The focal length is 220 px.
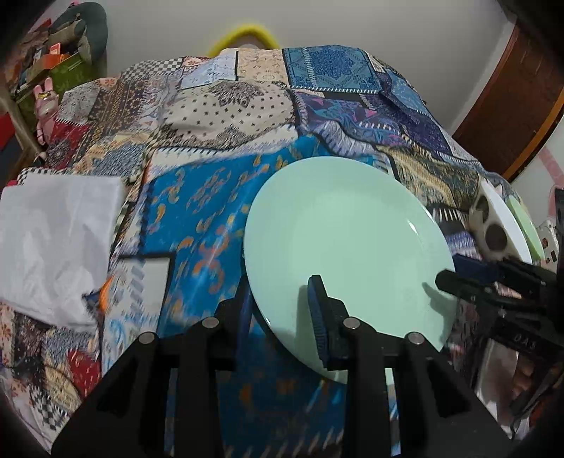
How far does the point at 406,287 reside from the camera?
0.147 m

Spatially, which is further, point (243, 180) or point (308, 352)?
point (243, 180)

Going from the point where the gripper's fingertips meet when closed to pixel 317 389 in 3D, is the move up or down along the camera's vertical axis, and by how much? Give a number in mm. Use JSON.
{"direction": "down", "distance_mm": 59}

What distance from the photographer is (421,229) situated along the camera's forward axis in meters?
0.173

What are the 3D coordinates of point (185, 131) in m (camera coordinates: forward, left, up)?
(0.297, 0.154, 0.153)

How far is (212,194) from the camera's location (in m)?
0.163

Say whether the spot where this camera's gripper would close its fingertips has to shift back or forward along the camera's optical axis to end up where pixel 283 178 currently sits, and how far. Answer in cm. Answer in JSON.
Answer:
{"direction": "forward", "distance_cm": 2.0}

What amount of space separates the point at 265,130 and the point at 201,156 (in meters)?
0.106

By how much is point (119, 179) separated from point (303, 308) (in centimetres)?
34.7

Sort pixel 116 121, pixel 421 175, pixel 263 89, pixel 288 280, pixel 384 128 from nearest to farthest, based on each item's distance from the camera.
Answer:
pixel 288 280
pixel 421 175
pixel 384 128
pixel 263 89
pixel 116 121

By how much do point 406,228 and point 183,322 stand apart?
188mm

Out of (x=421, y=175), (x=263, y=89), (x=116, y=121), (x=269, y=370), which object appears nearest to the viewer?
(x=269, y=370)

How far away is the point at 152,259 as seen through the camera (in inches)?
5.79

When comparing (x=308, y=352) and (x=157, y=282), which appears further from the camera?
(x=157, y=282)

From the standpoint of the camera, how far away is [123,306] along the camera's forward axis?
0.434 feet

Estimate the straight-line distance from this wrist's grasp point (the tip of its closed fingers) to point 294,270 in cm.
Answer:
1.2

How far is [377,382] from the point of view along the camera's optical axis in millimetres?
47

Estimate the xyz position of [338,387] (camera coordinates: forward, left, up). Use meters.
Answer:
(0.102, -0.034, -0.097)

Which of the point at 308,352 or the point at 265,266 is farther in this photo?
the point at 265,266

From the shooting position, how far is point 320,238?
14.9cm

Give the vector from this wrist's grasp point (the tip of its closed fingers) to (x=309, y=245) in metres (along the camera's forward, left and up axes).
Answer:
(0.014, -0.018, 0.023)

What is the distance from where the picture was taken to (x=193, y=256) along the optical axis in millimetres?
126

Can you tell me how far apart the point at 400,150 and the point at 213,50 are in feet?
4.210

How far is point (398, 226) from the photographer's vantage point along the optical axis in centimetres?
17.2

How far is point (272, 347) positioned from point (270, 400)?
0.032m

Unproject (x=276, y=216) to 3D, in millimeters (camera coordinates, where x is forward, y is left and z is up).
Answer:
(140, 4, 7)

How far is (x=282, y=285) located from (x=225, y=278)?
3.4cm
